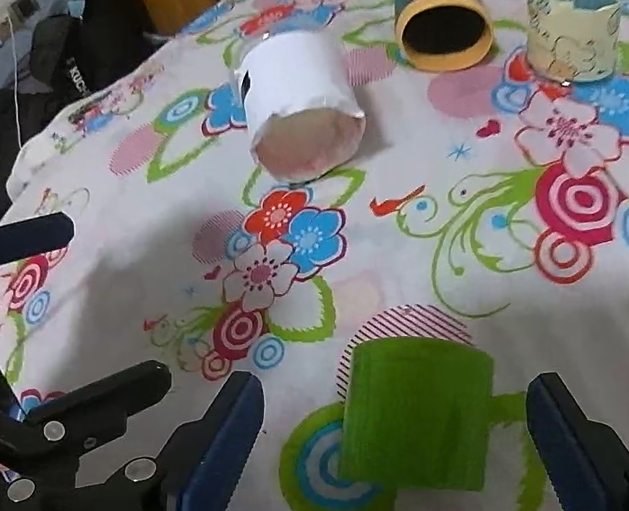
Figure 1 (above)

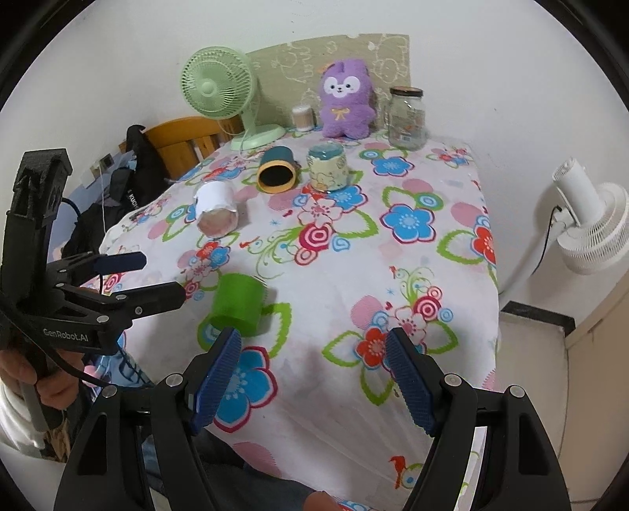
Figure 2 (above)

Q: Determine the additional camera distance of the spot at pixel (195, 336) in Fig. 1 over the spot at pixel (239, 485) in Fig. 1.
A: About 2.0 inches further away.
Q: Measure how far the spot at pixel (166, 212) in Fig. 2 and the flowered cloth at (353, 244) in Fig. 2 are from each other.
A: Looks like 16.5 inches.
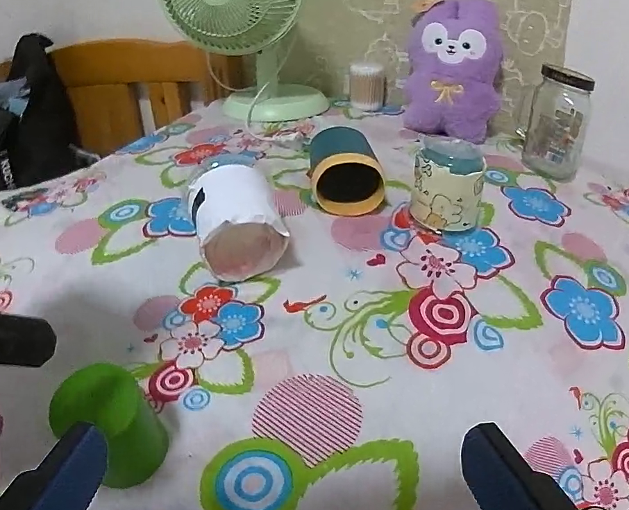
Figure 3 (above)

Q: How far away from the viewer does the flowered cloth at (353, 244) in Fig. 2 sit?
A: Roughly 11.8 inches from the viewpoint.
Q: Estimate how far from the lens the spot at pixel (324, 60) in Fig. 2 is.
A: About 18.6 inches from the camera.
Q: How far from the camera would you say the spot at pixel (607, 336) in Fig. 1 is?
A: About 6.2 inches.
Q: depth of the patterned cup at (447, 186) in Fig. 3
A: It's 13.5 inches away.
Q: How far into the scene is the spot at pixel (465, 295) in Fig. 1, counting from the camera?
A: Somewhere near 7.5 inches.
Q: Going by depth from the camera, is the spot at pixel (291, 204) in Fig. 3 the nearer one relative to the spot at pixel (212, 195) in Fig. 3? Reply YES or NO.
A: NO
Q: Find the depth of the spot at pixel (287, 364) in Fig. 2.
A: That's 8.4 inches.
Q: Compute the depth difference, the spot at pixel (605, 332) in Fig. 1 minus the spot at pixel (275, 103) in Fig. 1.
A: My estimate is -2.0 inches.
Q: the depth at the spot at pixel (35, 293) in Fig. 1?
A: Roughly 11.6 inches from the viewpoint.
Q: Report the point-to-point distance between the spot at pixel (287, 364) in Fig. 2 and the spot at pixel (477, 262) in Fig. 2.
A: 9.9 inches
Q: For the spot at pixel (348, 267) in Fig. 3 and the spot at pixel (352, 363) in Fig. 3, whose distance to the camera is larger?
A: I think the spot at pixel (348, 267) in Fig. 3.
